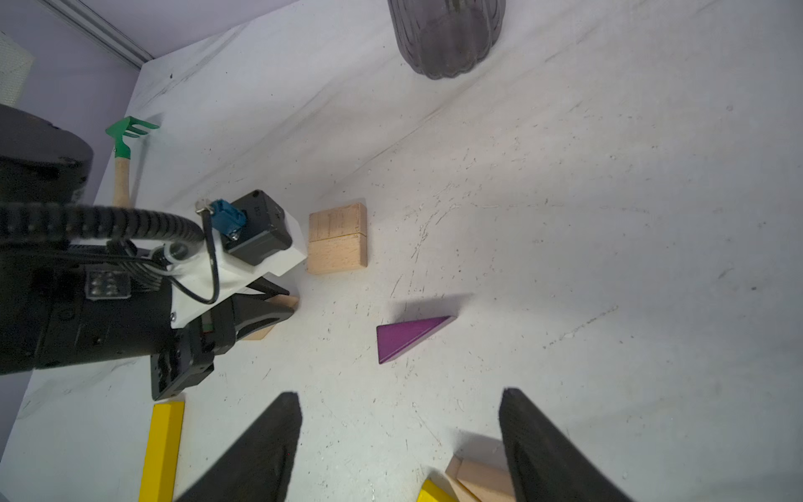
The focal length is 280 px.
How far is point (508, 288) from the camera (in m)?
0.222
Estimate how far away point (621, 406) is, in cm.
17.9
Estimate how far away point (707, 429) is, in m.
0.163
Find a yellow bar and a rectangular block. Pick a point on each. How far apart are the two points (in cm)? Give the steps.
Yellow bar: at (168, 413), depth ≈ 30.4 cm
Rectangular block: at (341, 253), depth ≈ 27.0 cm
Gap in the image plane ≈ 25.2 cm
Depth gap = 30.4 − 27.0 = 3.4 cm
Total distance = √(gap in the image plane² + depth gap²) = √(25.2² + 3.4²) = 25.4 cm
